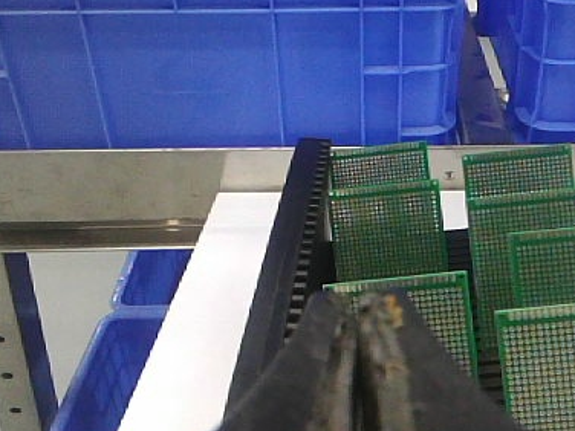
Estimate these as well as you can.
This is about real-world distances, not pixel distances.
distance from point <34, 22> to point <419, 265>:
34.3 centimeters
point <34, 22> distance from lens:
55.7 centimeters
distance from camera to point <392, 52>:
54.6 centimeters
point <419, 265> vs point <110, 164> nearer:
point <419, 265>
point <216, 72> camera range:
57.1 centimeters
